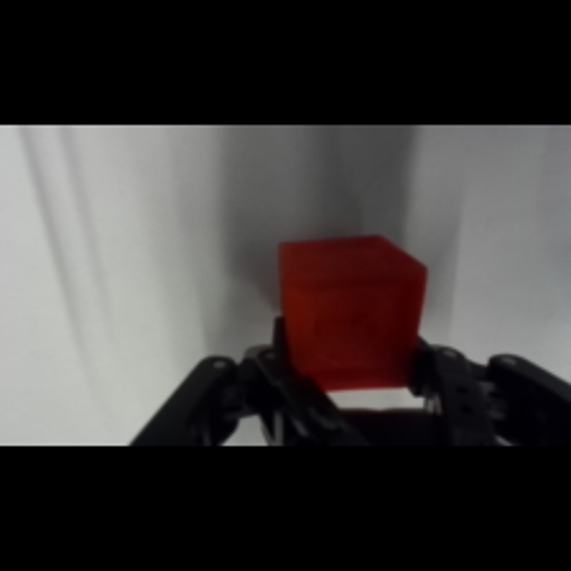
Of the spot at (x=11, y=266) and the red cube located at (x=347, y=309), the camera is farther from the spot at (x=11, y=266).
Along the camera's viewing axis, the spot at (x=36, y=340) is nineteen centimetres out.
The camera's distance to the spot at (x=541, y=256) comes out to seventeen centimetres.
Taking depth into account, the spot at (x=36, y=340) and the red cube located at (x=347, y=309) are nineteen centimetres apart.
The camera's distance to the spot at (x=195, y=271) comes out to eighteen centimetres.
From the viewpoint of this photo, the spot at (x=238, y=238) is seventeen centimetres away.
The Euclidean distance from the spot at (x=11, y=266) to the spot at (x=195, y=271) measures eleven centimetres.
